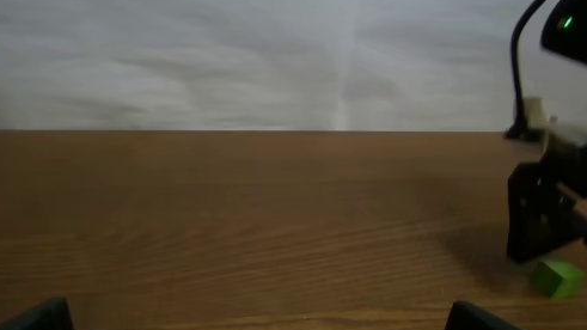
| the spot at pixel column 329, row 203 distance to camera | 0.48 meters |
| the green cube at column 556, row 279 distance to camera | 0.37 meters |
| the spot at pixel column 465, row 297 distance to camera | 0.36 meters |
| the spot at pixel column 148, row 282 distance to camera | 0.33 meters |
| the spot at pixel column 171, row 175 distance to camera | 0.49 meters |
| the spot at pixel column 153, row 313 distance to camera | 0.30 meters |
